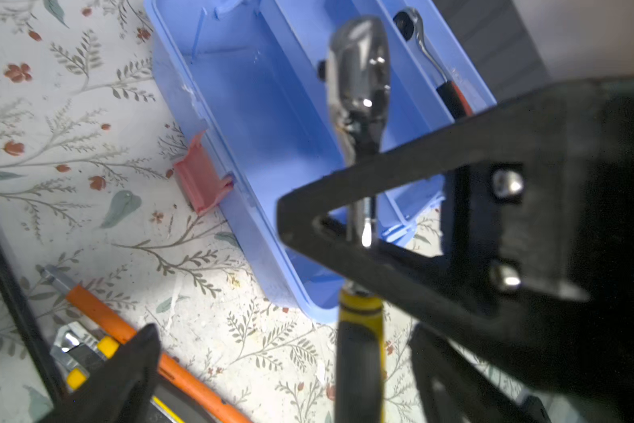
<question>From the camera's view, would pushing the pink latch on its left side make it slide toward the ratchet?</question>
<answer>yes</answer>
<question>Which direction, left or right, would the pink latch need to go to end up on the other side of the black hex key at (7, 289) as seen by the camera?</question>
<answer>left</answer>
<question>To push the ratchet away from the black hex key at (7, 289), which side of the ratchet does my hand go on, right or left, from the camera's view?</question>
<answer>left</answer>
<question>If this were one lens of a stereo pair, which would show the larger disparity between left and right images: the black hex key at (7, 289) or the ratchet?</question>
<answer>the ratchet</answer>
